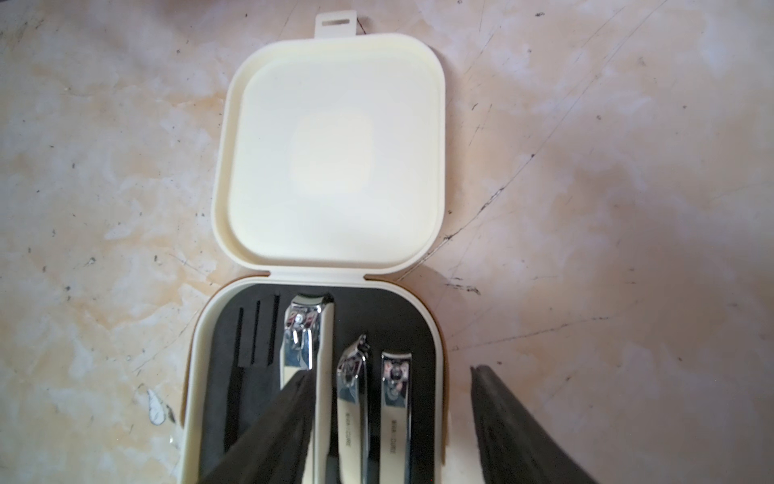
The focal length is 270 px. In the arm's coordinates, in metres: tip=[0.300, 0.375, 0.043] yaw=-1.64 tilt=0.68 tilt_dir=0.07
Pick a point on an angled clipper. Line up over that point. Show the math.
Angled clipper: at (351, 377)
Going straight down, the gripper lands at: (392, 383)
Offset right in the image ≈ -0.017 m
Offset up in the image ≈ 0.001 m
Image right, in the arm's axes = (cos(yaw), sin(yaw)) = (cos(-1.64), sin(-1.64)) = (-0.069, -0.998)
Image up, in the arm's axes = (-sin(yaw), cos(yaw)) = (0.998, -0.069)
Move = offset right × image right + offset up × image up = -0.017 × (-0.069, -0.998) + 0.001 × (0.998, -0.069) = (0.002, 0.017) m
Target = tip + move = (0.300, 0.375) + (0.002, 0.017) = (0.302, 0.392) m
Distance to move = √(0.002² + 0.017²) = 0.017 m
Lined up already (within 0.02 m)? 0.017 < 0.02, so yes
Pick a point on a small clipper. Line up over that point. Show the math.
Small clipper: at (396, 377)
Going straight down, the gripper lands at: (392, 383)
Offset right in the image ≈ 0.002 m
Offset up in the image ≈ 0.002 m
Image right, in the arm's axes = (cos(yaw), sin(yaw)) = (cos(-1.64), sin(-1.64)) = (-0.069, -0.998)
Image up, in the arm's axes = (-sin(yaw), cos(yaw)) = (0.998, -0.069)
Move = offset right × image right + offset up × image up = 0.002 × (-0.069, -0.998) + 0.002 × (0.998, -0.069) = (0.002, -0.002) m
Target = tip + move = (0.300, 0.375) + (0.002, -0.002) = (0.302, 0.373) m
Distance to move = √(0.002² + (-0.002)²) = 0.003 m
Lined up already (within 0.02 m)? 0.003 < 0.02, so yes
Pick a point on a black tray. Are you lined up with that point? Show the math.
Black tray: at (397, 310)
Going straight down, the gripper lands at: (392, 383)
Offset right in the image ≈ 0.002 m
Offset up in the image ≈ 0.026 m
Image right, in the arm's axes = (cos(yaw), sin(yaw)) = (cos(-1.64), sin(-1.64)) = (-0.069, -0.998)
Image up, in the arm's axes = (-sin(yaw), cos(yaw)) = (0.998, -0.069)
Move = offset right × image right + offset up × image up = 0.002 × (-0.069, -0.998) + 0.026 × (0.998, -0.069) = (0.026, -0.004) m
Target = tip + move = (0.300, 0.375) + (0.026, -0.004) = (0.326, 0.371) m
Distance to move = √(0.026² + (-0.004)²) = 0.026 m
Lined up (within 0.02 m)? 0.026 ≥ 0.02, so no
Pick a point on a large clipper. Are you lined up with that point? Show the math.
Large clipper: at (299, 336)
Going straight down, the gripper lands at: (392, 383)
Offset right in the image ≈ -0.037 m
Offset up in the image ≈ 0.016 m
Image right, in the arm's axes = (cos(yaw), sin(yaw)) = (cos(-1.64), sin(-1.64)) = (-0.069, -0.998)
Image up, in the arm's axes = (-sin(yaw), cos(yaw)) = (0.998, -0.069)
Move = offset right × image right + offset up × image up = -0.037 × (-0.069, -0.998) + 0.016 × (0.998, -0.069) = (0.019, 0.036) m
Target = tip + move = (0.300, 0.375) + (0.019, 0.036) = (0.319, 0.411) m
Distance to move = √(0.019² + 0.036²) = 0.041 m
Lined up (within 0.02 m)? 0.041 ≥ 0.02, so no
